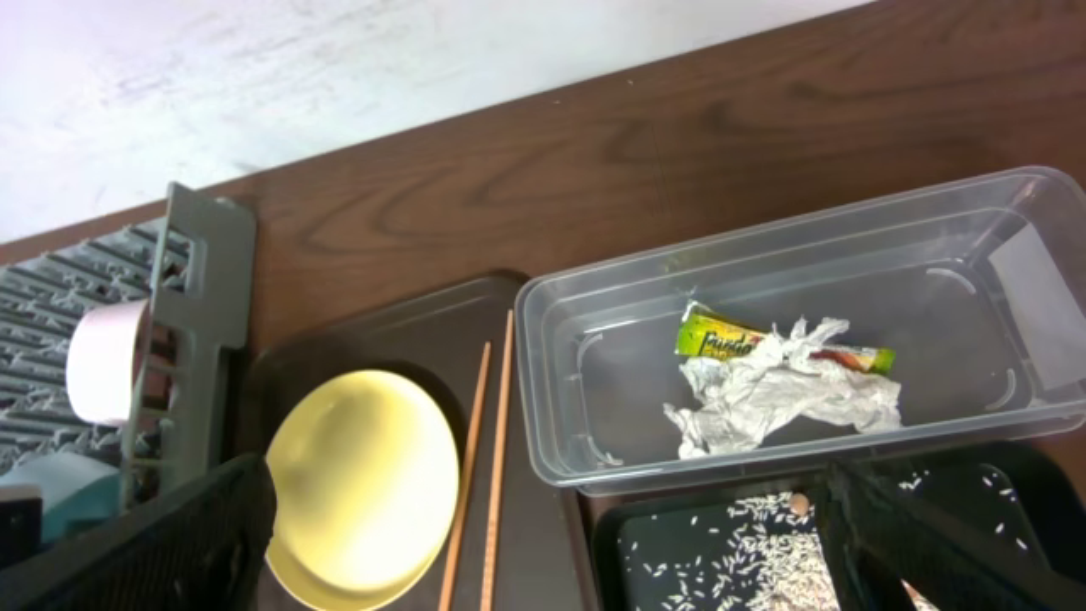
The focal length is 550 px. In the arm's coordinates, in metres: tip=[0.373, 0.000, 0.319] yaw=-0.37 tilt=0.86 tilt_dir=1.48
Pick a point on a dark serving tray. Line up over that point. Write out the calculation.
Dark serving tray: at (419, 338)
Spot straight below the gripper: (682, 522)
Offset right in the picture ≈ -0.212 m
Offset up in the picture ≈ 0.152 m
Picture right, in the arm's axes = (cos(yaw), sin(yaw)) = (cos(-0.37), sin(-0.37)) = (0.932, -0.362)
Picture up, in the arm's axes = (-sin(yaw), cos(yaw)) = (0.362, 0.932)
Move = offset right × picture right + offset up × picture up = -0.212 × (0.932, -0.362) + 0.152 × (0.362, 0.932) = (-0.143, 0.218) m
Goal = tip + move = (0.373, 0.000) + (-0.143, 0.218) = (0.230, 0.218) m
Length of the move = √((-0.143)² + 0.218²) = 0.261 m
Already lined up (within 0.02 m)? 0.261 ≥ 0.02, so no
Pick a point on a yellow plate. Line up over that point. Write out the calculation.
Yellow plate: at (363, 448)
Spot straight below the gripper: (682, 522)
Offset right in the picture ≈ -0.257 m
Offset up in the picture ≈ 0.057 m
Picture right, in the arm's axes = (cos(yaw), sin(yaw)) = (cos(-0.37), sin(-0.37)) = (0.932, -0.362)
Picture up, in the arm's axes = (-sin(yaw), cos(yaw)) = (0.362, 0.932)
Move = offset right × picture right + offset up × picture up = -0.257 × (0.932, -0.362) + 0.057 × (0.362, 0.932) = (-0.219, 0.146) m
Goal = tip + move = (0.373, 0.000) + (-0.219, 0.146) = (0.154, 0.146) m
Length of the move = √((-0.219)² + 0.146²) = 0.263 m
Already lined up (within 0.02 m)? 0.263 ≥ 0.02, so no
